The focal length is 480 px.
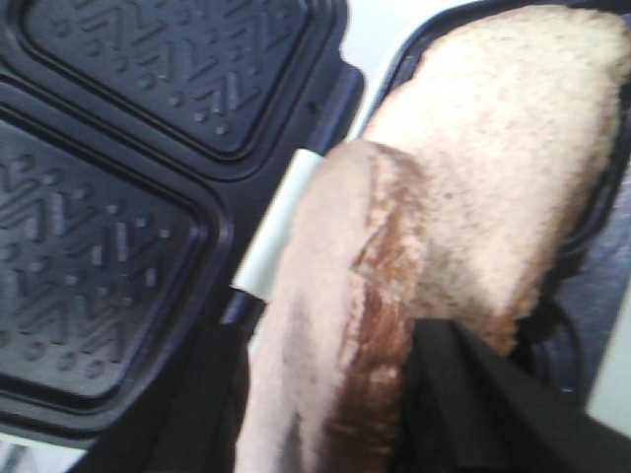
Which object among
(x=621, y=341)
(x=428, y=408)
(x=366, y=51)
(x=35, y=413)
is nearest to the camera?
(x=428, y=408)

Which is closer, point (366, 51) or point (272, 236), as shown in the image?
point (272, 236)

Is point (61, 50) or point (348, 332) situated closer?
point (348, 332)

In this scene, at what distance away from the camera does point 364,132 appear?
0.227m

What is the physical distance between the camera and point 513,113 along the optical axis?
17.1 cm

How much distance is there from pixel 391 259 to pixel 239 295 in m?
0.143

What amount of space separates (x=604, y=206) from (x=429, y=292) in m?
0.057

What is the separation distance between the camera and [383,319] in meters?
0.101

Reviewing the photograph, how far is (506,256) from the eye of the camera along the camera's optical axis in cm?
14.4

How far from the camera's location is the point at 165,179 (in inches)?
8.77

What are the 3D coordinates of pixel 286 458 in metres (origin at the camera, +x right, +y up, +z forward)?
(-0.007, -0.059, 0.123)

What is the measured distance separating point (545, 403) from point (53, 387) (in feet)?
0.639

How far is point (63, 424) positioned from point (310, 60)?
0.664ft

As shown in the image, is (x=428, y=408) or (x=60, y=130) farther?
(x=60, y=130)

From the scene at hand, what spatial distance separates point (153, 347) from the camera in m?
0.221

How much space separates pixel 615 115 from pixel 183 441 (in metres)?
0.151

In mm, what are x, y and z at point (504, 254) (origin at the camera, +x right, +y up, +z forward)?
(57, -9, 145)

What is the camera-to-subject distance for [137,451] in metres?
0.075

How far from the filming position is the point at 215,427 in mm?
83

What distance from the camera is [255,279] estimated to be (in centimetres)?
23.7

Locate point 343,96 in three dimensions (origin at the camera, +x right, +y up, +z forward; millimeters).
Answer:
(16, 69, 259)

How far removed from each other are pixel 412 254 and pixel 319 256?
0.083ft

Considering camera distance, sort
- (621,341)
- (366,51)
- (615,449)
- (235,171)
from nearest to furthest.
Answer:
(615,449), (621,341), (235,171), (366,51)
